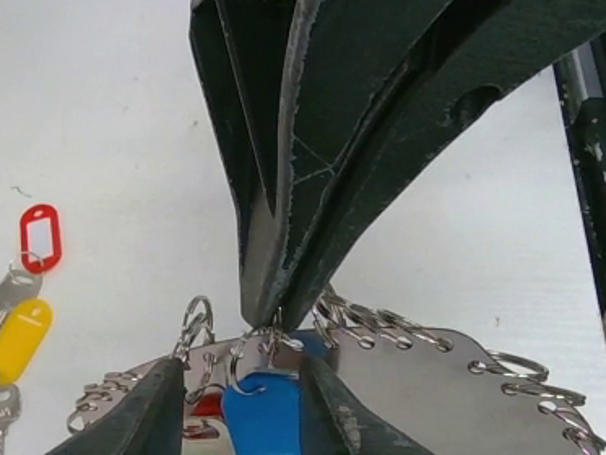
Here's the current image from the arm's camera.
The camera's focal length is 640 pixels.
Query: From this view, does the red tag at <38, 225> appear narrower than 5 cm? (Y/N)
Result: Y.
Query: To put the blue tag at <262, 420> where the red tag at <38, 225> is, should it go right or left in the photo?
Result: Left.
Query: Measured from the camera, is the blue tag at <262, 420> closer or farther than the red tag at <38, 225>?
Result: Closer.
